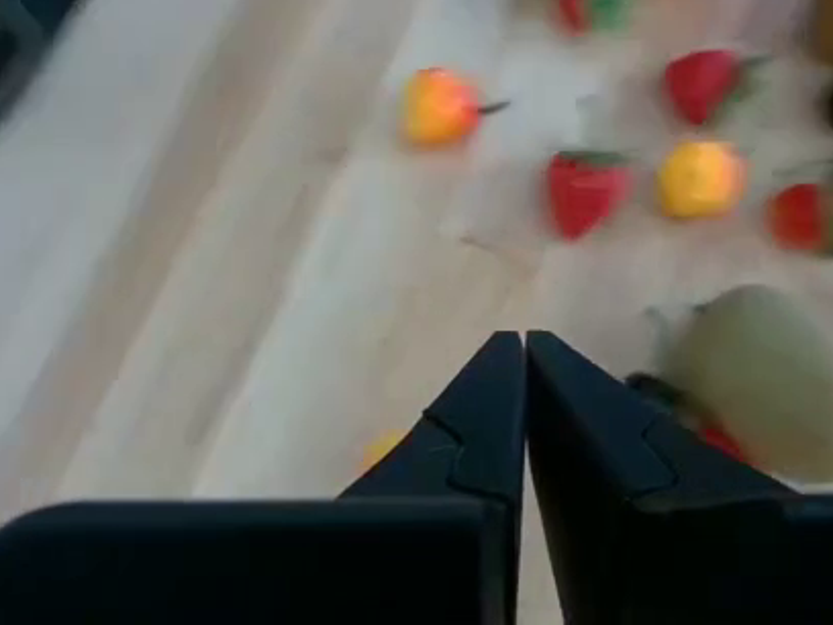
the strawberry at (589, 184) span across: 0.030 meters.
distance from camera to the strawberry at (589, 184): 0.253 meters.
